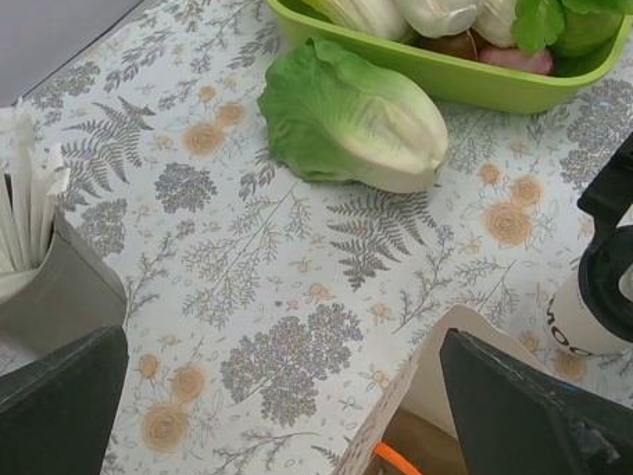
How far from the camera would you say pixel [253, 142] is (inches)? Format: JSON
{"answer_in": 22.3}
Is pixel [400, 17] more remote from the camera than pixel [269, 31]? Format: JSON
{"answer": false}
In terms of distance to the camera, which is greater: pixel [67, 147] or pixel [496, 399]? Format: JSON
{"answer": "pixel [67, 147]"}
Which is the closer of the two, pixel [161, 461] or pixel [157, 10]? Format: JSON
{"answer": "pixel [161, 461]"}
